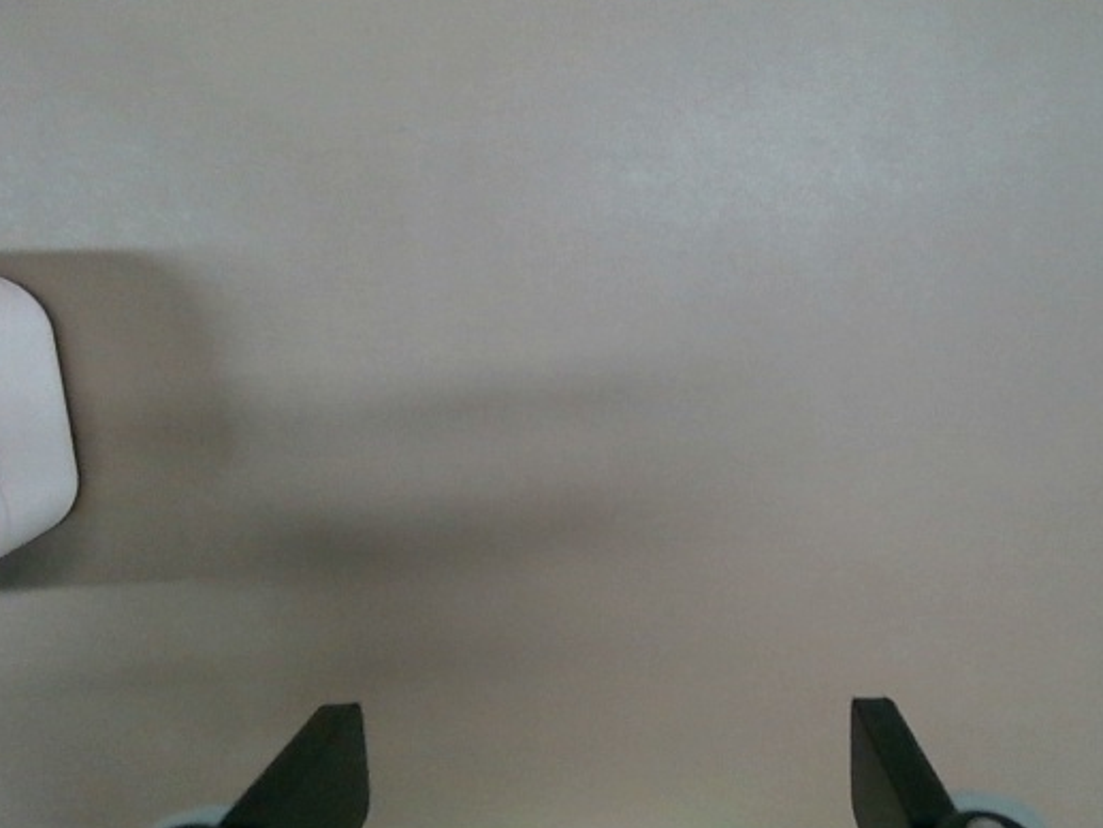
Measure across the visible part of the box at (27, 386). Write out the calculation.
Actual span ≈ 17.7 cm
Edge pixels: (27, 291), (27, 543)
Span in the image = 543 − 291 = 252 px
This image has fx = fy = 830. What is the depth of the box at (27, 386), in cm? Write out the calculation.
Depth = focal length × actual span ÷ span in the image = 830 × 17.7 ÷ 252 = 58.3 cm
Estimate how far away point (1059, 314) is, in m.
0.617
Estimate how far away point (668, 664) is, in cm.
66.7
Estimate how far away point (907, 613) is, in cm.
66.2
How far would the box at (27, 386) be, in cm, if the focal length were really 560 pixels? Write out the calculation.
Depth = focal length × actual span ÷ span in the image = 560 × 17.7 ÷ 252 = 39.3 cm
